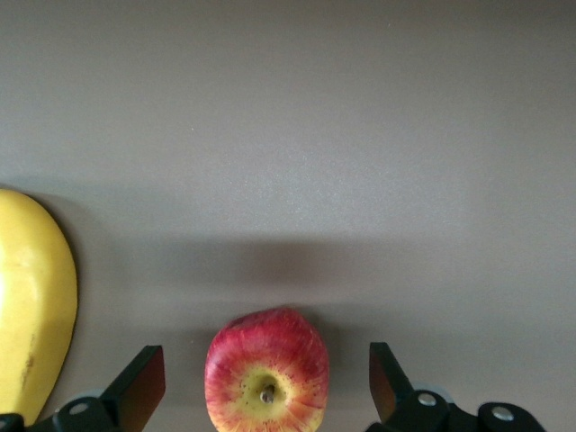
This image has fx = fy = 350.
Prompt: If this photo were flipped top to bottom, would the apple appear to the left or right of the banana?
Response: Right.

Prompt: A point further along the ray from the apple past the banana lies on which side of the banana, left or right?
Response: Left.

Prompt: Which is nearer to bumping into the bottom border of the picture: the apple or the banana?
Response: The apple.

